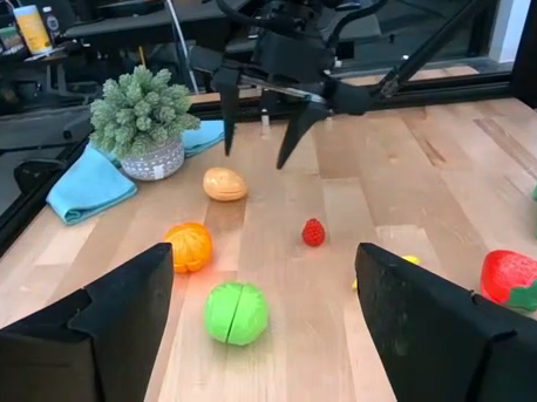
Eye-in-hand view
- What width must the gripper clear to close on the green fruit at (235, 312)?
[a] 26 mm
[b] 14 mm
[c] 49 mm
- c
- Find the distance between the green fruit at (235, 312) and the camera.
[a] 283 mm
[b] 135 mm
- a
